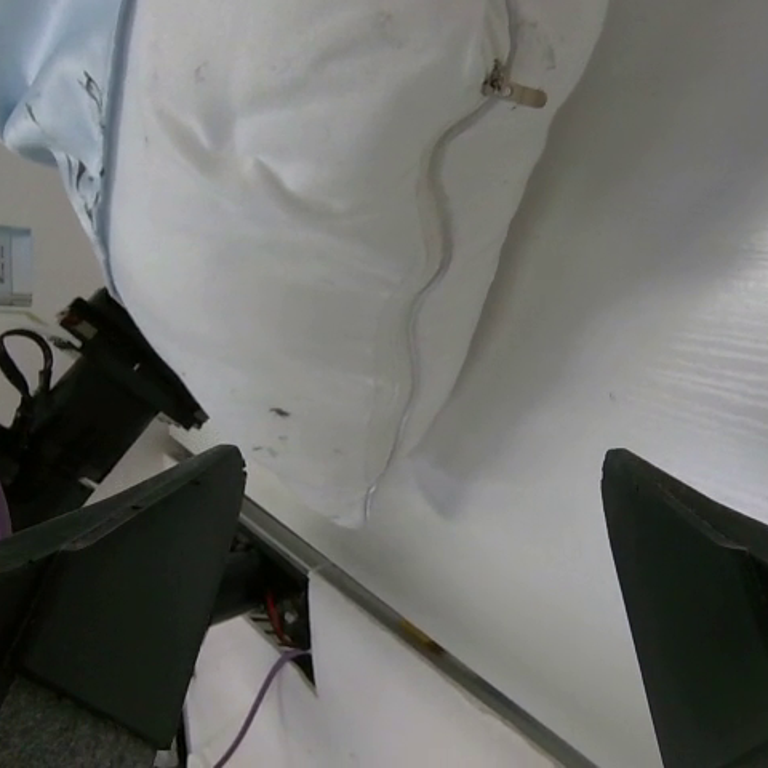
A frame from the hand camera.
[request] What's the spacing between the jaw tips and the white pillow at (319,168)?
[reply] 0.085 m
